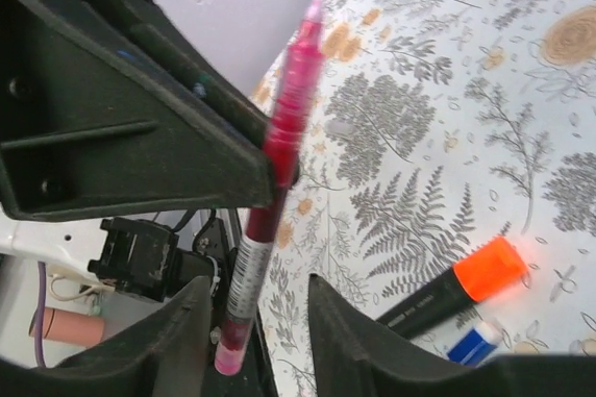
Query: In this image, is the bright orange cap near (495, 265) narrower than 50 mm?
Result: Yep.
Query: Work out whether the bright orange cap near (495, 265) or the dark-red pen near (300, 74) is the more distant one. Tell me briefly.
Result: The bright orange cap is further away.
